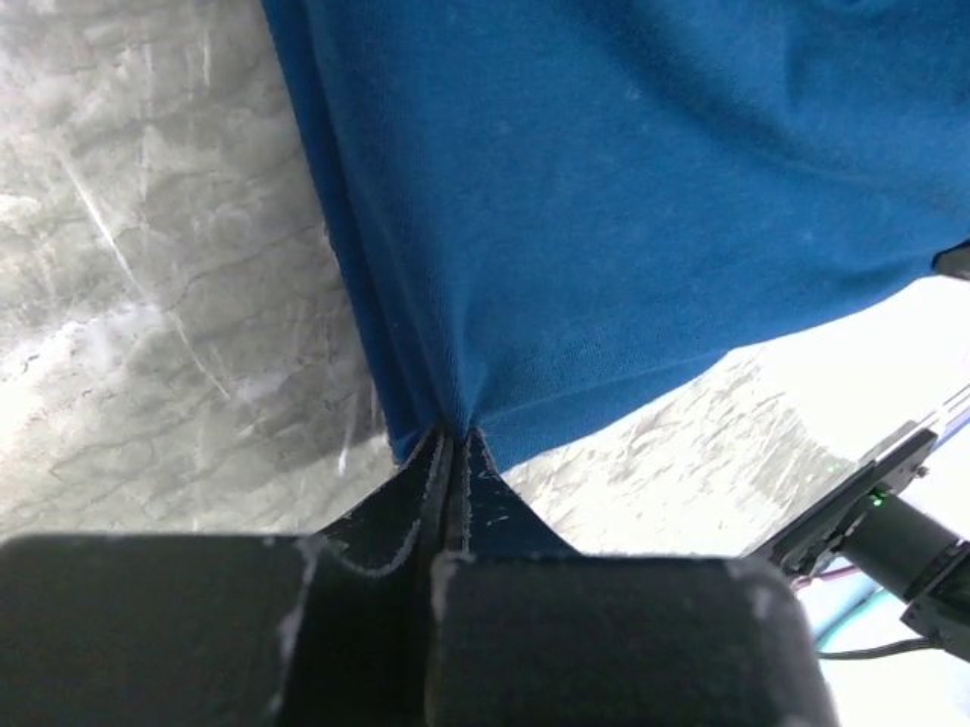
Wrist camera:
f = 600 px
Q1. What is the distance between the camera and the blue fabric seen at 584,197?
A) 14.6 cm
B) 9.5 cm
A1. A

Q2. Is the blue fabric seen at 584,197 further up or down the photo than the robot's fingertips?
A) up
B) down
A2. A

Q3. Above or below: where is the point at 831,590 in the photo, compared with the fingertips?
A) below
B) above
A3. A

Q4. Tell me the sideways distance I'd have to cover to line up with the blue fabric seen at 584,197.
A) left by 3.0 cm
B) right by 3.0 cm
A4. B

